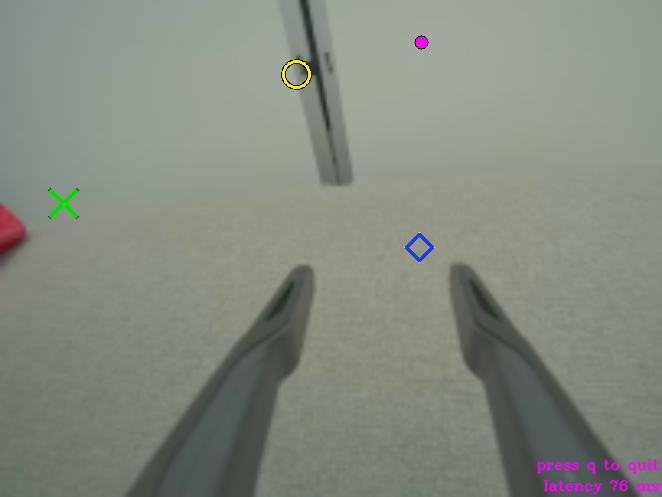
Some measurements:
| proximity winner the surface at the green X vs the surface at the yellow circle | The surface at the yellow circle. |
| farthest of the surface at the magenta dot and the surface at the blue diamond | The surface at the magenta dot. |
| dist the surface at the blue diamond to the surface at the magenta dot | 48.2 centimeters. |
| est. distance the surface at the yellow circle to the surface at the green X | 75.2 centimeters. |
